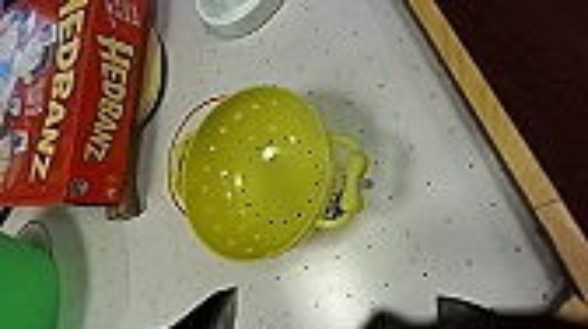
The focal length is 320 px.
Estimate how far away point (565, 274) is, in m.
0.161
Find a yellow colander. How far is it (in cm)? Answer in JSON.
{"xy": [253, 166], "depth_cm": 26.3}
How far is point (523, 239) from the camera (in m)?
0.173
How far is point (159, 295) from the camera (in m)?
0.310
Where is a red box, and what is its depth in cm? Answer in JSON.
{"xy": [71, 40], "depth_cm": 33.1}
